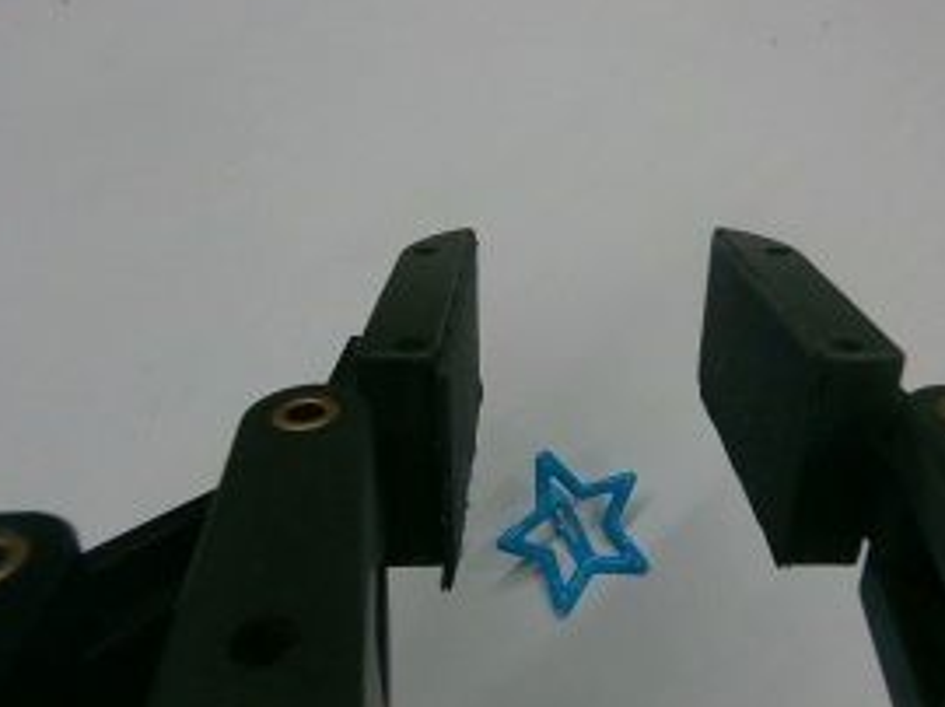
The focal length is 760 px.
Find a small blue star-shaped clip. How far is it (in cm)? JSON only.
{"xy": [561, 491], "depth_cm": 16.3}
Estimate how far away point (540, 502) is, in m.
0.159
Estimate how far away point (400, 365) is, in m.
0.079
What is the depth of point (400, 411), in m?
0.081
